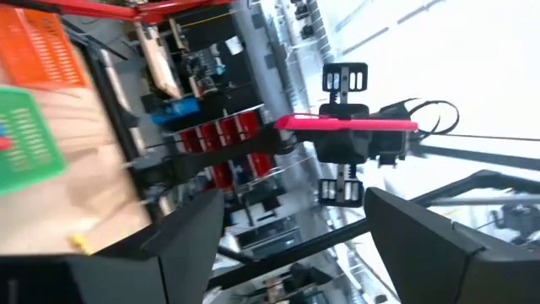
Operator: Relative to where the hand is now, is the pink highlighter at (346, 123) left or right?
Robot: Right
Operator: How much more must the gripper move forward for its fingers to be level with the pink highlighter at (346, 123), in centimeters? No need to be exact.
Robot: 18 cm
